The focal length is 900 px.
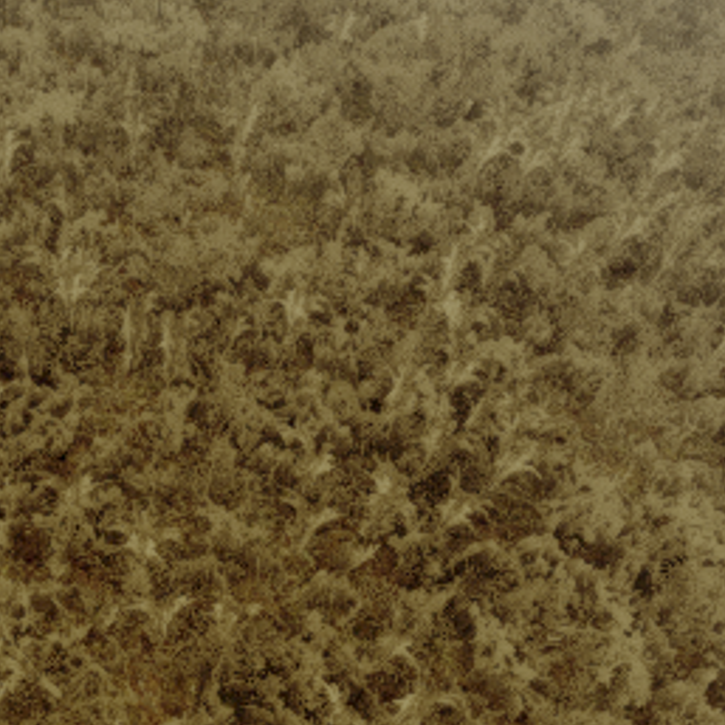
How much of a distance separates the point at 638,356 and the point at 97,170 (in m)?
4.58

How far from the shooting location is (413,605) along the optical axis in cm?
558

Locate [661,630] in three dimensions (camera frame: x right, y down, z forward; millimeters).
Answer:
(2012, 1847, 6458)

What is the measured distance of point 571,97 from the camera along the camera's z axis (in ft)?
29.2

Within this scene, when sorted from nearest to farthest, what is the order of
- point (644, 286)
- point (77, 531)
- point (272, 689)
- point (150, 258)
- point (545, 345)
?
point (272, 689)
point (77, 531)
point (150, 258)
point (545, 345)
point (644, 286)

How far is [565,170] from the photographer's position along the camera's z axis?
878 centimetres

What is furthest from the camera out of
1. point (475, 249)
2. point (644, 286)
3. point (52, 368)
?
point (644, 286)

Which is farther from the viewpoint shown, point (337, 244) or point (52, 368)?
point (337, 244)

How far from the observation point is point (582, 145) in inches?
344

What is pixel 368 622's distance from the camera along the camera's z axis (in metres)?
5.89

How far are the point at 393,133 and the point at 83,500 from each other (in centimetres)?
514

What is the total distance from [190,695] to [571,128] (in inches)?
240

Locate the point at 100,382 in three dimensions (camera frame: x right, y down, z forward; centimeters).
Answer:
(-192, 14, 636)

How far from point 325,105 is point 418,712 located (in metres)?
5.75

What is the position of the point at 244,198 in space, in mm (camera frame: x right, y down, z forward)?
(-1089, -1450, 7952)

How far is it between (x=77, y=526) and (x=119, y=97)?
153 inches

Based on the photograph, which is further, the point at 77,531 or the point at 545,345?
the point at 545,345

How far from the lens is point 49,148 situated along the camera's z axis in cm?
749

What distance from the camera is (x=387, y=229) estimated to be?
7.77 metres

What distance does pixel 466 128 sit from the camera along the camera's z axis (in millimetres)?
8733

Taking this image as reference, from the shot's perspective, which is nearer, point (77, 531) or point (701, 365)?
point (77, 531)

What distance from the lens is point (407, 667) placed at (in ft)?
19.0

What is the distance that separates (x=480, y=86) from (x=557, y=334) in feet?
9.11
